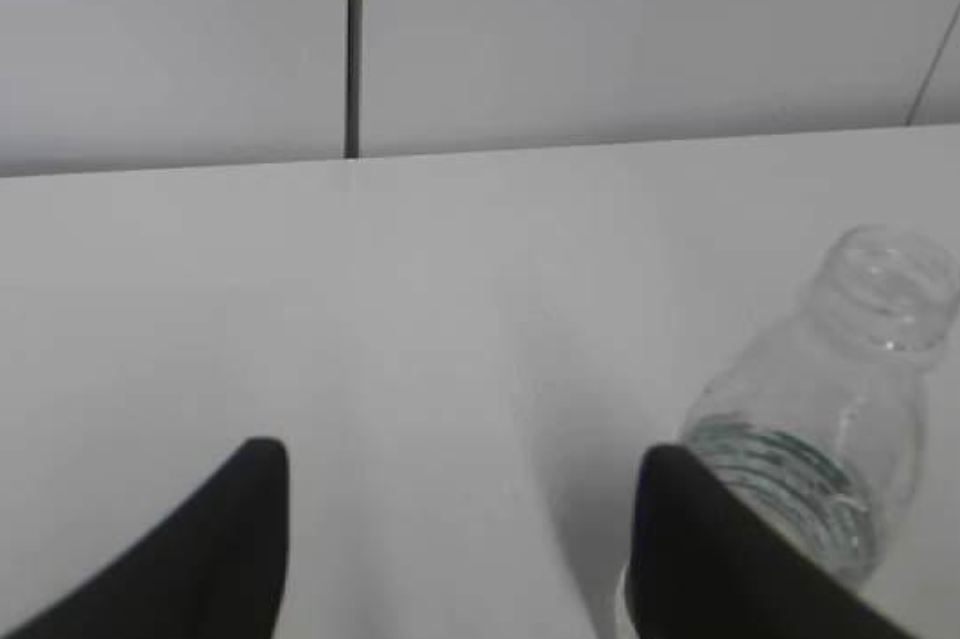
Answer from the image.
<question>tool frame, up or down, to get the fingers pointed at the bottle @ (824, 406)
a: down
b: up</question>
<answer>a</answer>
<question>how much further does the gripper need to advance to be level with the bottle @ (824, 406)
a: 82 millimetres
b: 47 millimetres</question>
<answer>a</answer>
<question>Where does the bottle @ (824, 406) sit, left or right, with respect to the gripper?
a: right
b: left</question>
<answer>a</answer>
